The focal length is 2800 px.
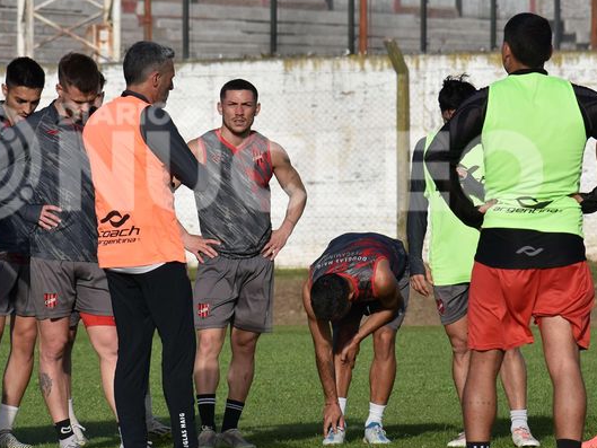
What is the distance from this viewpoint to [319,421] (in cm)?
1970

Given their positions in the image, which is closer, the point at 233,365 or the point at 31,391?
the point at 233,365

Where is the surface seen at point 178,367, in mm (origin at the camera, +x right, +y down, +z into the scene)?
(-603, 723, 14091)

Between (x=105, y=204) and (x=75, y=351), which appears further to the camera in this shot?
(x=75, y=351)

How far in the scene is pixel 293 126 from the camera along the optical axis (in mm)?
43594

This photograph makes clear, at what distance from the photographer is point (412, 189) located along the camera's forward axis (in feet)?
56.4

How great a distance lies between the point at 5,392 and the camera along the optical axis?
56.1 ft

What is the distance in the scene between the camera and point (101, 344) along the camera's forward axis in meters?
16.5

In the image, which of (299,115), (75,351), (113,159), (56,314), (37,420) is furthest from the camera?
(299,115)

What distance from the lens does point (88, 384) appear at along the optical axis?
24.2 m

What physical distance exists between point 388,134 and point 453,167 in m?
29.6

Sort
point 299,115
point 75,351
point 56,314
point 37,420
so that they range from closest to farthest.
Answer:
point 56,314
point 37,420
point 75,351
point 299,115

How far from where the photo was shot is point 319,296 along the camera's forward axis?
16629 mm

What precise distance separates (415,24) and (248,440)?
48140 mm

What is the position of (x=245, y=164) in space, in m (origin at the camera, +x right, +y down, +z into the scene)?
(-0.33, -0.38, 17.60)

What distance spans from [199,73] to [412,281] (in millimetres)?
26895

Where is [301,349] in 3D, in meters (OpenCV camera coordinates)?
(0.04, 1.34, 30.00)

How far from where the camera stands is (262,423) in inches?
775

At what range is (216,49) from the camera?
212ft

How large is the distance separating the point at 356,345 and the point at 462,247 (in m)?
0.92

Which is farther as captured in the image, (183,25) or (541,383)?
(183,25)

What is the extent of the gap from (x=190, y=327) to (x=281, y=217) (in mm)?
29275

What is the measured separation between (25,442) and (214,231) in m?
1.86
